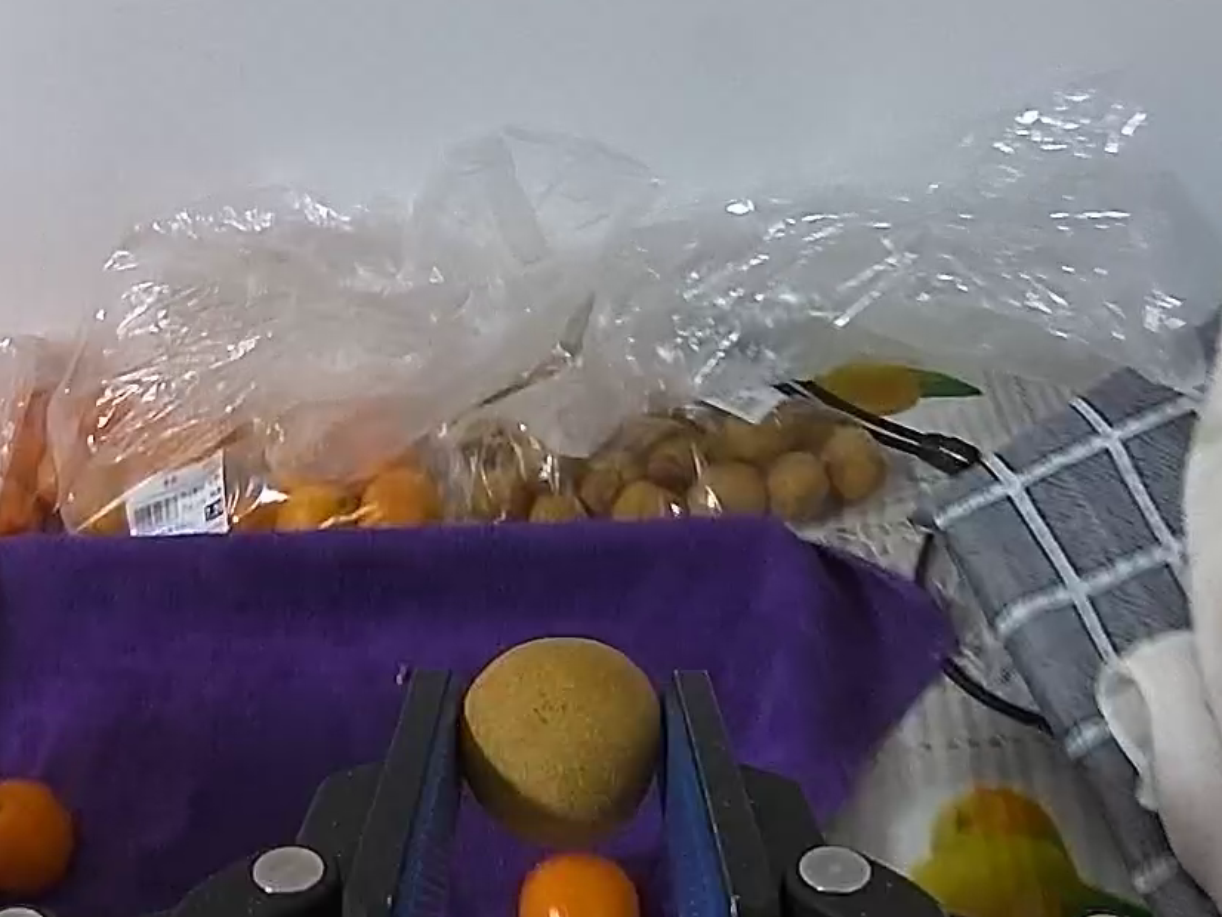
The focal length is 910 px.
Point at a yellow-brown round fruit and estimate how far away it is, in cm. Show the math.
Location: (561, 734)
Opposite edges: (562, 638), (562, 848)
Apparent size = 848 - 638 = 210 px
Physical size ≈ 2.7 cm
Distance = focal length · physical size / apparent size = 910 · 2.7 / 210 = 11.7 cm
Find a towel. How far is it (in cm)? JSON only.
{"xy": [247, 660], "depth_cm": 31.1}
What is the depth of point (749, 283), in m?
0.26
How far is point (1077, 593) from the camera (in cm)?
23.3
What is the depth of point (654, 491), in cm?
32.0
